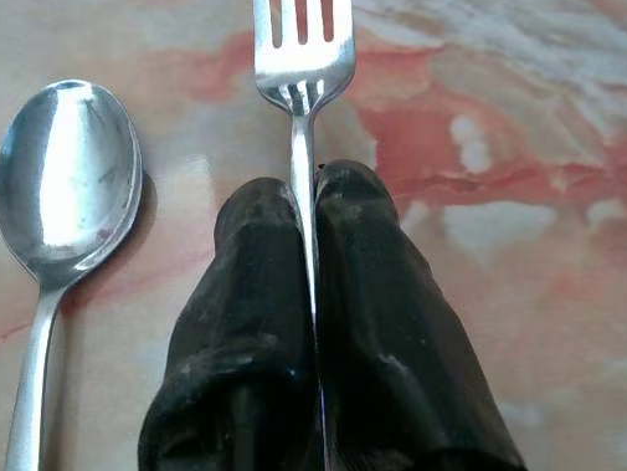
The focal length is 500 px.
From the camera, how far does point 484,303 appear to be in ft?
0.417

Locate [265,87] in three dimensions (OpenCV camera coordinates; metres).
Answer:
(-0.012, -0.036, 0.120)

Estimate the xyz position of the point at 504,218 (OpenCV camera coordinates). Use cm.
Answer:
(5.4, -0.5, 14.1)

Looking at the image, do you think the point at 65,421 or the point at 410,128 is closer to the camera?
the point at 65,421

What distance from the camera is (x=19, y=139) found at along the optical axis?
4.94 inches

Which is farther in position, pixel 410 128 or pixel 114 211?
pixel 410 128

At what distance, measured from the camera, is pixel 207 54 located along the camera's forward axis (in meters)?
0.165

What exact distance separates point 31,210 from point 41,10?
9.6 centimetres

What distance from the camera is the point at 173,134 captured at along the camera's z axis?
0.146 meters

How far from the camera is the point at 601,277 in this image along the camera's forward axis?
0.132 meters

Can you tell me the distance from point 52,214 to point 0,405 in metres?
0.047

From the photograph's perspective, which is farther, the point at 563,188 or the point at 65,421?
the point at 563,188

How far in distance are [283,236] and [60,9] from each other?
155mm

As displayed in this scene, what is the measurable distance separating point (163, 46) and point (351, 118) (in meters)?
0.070

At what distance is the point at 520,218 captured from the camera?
0.141 m

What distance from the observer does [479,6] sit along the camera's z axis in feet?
0.616

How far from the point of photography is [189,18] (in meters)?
0.174

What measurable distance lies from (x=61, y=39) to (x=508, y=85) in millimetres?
154

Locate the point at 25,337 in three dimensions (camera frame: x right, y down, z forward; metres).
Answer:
(-0.069, 0.024, 0.112)

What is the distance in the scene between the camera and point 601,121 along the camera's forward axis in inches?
6.32

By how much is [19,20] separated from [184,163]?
93mm
